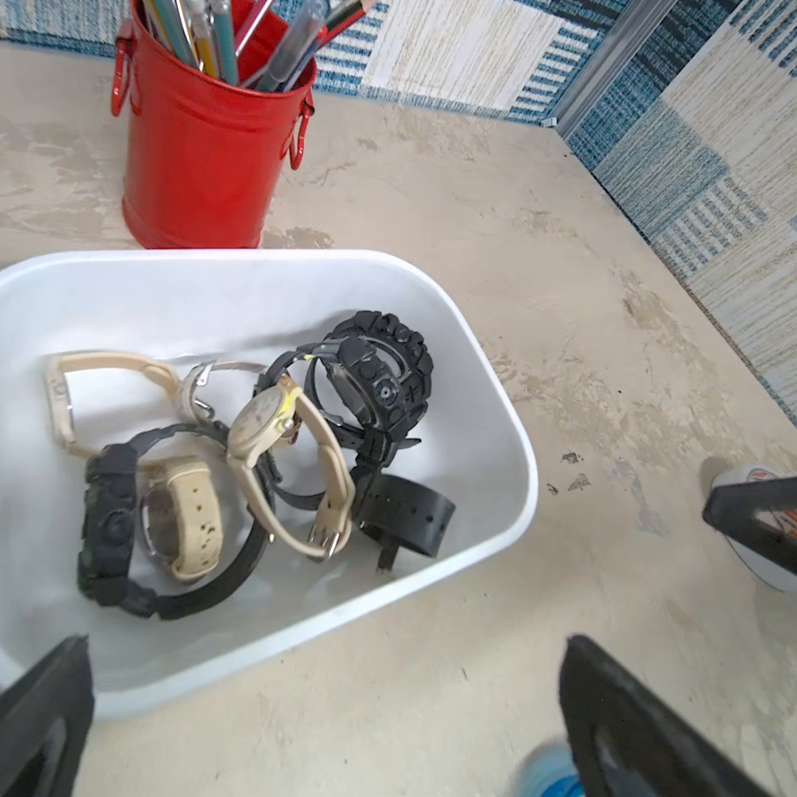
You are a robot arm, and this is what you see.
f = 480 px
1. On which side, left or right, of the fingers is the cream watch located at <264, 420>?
Left.
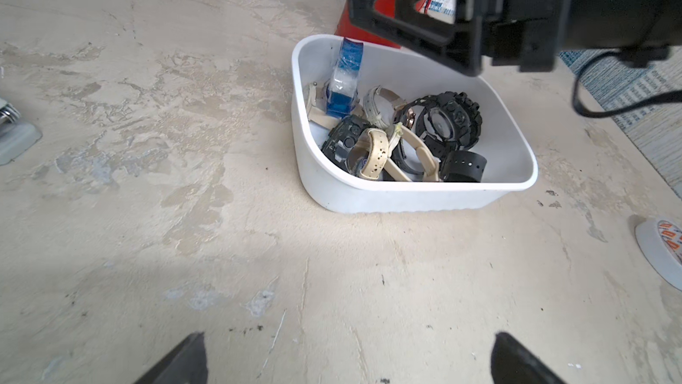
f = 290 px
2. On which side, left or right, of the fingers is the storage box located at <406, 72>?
Right.
